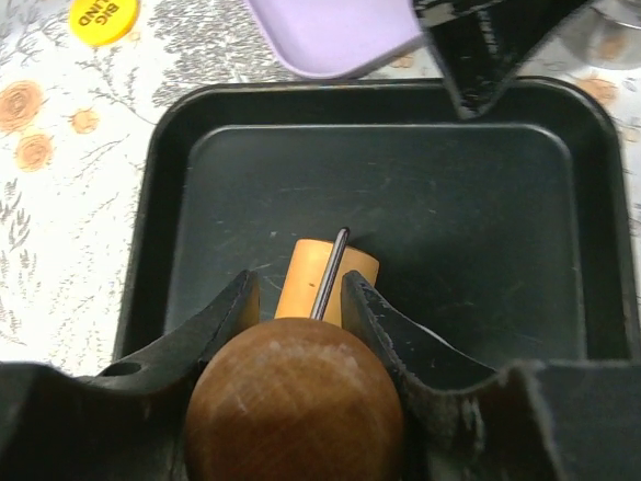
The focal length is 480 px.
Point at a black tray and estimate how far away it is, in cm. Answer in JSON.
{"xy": [480, 202], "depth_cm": 24.9}
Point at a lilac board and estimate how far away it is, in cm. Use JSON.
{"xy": [328, 1], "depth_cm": 29.6}
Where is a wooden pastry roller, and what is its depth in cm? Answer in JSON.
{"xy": [293, 417], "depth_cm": 7.0}
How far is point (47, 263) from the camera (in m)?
0.284
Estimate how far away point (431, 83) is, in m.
0.247
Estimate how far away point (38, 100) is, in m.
0.319
